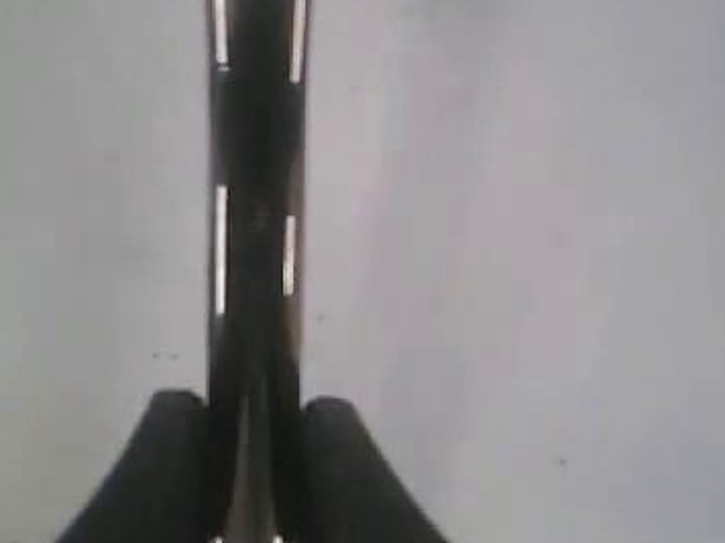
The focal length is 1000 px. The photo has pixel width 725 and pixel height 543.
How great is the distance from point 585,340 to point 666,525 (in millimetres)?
35

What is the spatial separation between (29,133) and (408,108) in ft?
0.175

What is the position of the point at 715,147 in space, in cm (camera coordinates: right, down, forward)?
(4.7, -1.7, 14.2)

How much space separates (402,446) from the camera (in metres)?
0.157

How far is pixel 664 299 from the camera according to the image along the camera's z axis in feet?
0.491

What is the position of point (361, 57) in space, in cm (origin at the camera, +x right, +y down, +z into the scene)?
(0.0, -2.9, 13.7)

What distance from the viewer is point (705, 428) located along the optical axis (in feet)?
0.516

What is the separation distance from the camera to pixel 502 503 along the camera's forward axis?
0.161 meters

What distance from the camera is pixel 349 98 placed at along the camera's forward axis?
0.454ft

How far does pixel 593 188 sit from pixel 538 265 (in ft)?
0.043

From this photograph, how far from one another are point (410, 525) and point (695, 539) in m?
0.087

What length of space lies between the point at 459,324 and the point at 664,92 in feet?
0.138

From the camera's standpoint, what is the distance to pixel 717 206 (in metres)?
0.145

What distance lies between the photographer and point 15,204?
141mm

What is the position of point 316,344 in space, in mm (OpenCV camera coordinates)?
(-7, 11, 150)

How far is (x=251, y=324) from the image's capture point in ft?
0.348

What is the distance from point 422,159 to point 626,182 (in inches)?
1.09

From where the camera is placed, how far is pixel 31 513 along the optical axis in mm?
160
